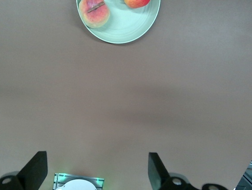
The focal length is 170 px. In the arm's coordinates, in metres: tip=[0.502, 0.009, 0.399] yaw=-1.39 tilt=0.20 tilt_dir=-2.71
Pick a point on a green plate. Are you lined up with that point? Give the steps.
Green plate: at (122, 27)
Where the gripper would land: (99, 74)
Offset right in the picture ≈ 0.072 m
Offset up in the picture ≈ 0.135 m
Picture right, in the arm's axes = (cos(yaw), sin(yaw)) = (cos(-1.39), sin(-1.39)) = (0.180, -0.984)
Picture up, in the arm's axes = (-sin(yaw), cos(yaw)) = (0.984, 0.180)
Move = offset right × picture right + offset up × picture up = 0.072 × (0.180, -0.984) + 0.135 × (0.984, 0.180) = (0.146, -0.047) m
Target = tip + move = (0.502, 0.009) + (0.146, -0.047) = (0.648, -0.038) m
Distance to move = √(0.146² + (-0.047)²) = 0.153 m
Lined up (within 0.02 m)? 0.153 ≥ 0.02, so no
